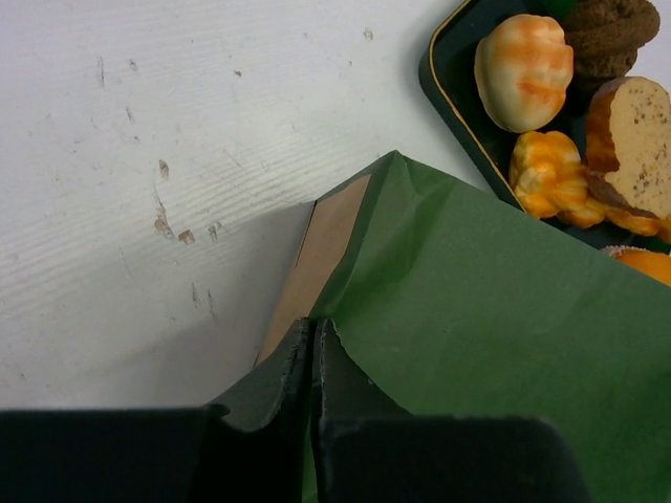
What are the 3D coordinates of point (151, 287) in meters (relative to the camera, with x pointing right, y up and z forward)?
(-0.099, -0.017, 0.212)

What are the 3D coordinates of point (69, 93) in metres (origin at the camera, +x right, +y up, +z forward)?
(-0.133, 0.078, 0.197)

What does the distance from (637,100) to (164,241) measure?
0.361 metres

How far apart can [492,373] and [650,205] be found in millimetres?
243

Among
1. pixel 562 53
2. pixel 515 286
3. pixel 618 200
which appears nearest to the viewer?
pixel 515 286

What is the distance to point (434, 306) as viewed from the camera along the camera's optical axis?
0.169 metres

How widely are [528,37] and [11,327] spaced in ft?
1.136

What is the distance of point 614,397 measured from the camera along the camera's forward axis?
197 millimetres

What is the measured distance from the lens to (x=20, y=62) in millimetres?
188

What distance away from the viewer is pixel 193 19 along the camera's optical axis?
223mm

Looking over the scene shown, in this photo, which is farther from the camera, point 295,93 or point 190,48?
point 295,93

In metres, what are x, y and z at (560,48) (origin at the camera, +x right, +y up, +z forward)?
(0.153, 0.145, 0.283)

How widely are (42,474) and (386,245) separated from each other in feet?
0.440

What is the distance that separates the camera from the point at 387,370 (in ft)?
0.537

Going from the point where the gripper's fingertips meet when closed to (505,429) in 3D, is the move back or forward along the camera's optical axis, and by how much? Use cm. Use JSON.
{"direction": "back", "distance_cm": 11.5}

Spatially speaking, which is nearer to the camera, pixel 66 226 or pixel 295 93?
pixel 66 226

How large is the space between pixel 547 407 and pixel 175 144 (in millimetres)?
228

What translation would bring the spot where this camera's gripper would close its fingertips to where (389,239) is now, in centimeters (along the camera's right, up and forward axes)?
(2.6, 3.0, 0.9)

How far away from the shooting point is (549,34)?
28.2 cm

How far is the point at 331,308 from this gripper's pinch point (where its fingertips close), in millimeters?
7

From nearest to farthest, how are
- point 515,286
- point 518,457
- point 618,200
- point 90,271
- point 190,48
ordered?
point 518,457
point 515,286
point 90,271
point 190,48
point 618,200

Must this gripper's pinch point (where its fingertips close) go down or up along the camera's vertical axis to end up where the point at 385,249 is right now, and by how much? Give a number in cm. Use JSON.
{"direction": "up", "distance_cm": 2.6}

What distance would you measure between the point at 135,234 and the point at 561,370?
0.719 ft

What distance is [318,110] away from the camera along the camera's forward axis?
0.256m

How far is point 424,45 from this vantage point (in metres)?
0.295

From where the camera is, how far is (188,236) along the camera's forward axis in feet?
0.724

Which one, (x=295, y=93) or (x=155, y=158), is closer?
(x=155, y=158)
